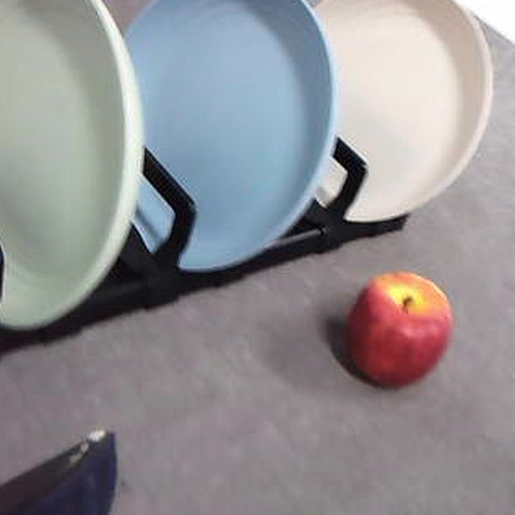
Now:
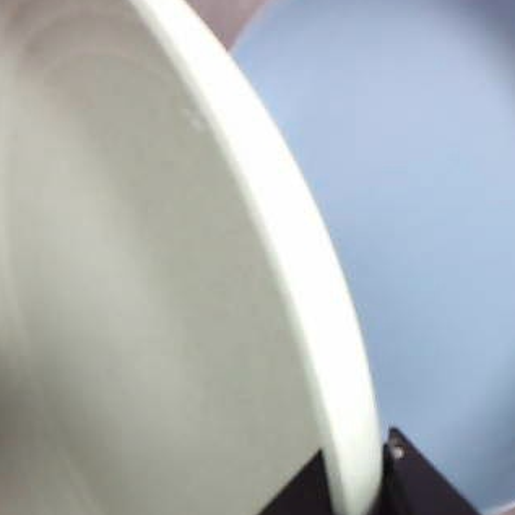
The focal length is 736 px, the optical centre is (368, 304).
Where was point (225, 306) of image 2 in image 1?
[115, 54]
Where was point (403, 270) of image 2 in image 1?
[228, 135]
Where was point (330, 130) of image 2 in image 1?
[191, 68]
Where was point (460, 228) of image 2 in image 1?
[256, 106]
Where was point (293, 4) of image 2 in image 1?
[171, 3]
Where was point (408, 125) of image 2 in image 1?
[231, 60]
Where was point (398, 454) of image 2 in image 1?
on the gripper
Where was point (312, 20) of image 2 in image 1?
[182, 12]
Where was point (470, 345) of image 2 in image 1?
[260, 164]
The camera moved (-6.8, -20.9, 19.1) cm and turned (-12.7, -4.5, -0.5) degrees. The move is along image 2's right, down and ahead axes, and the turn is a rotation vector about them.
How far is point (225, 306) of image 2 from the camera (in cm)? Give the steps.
In image 1: (115, 54)
Lens distortion: small
Corrected for the turn = (115, 54) rotated by (12.7, 4.5, 0.5) degrees = (158, -139)
Disparity in y = -139 - 306 = -445 px
Pixels from centre = -139 - 304 = -443 px
Depth = (focal length * move down - pixels from centre * move ahead) / disparity = (736 * (-20.9) - (-443) * 19.1) / (-445) = (-15382.4 - (-8461.3)) / (-445) = -6921.1 / (-445) = 15.6 cm
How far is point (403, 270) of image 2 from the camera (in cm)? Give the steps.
In image 1: (228, 135)
Lens distortion: small
Corrected for the turn = (228, 135) rotated by (12.7, 4.5, 0.5) degrees = (281, -47)
Disparity in y = -47 - 270 = -317 px
Pixels from centre = -47 - 304 = -351 px
Depth = (focal length * move down - pixels from centre * move ahead) / disparity = (736 * (-20.9) - (-351) * 19.1) / (-317) = (-15382.4 - (-6704.1)) / (-317) = -8678.3 / (-317) = 27.4 cm
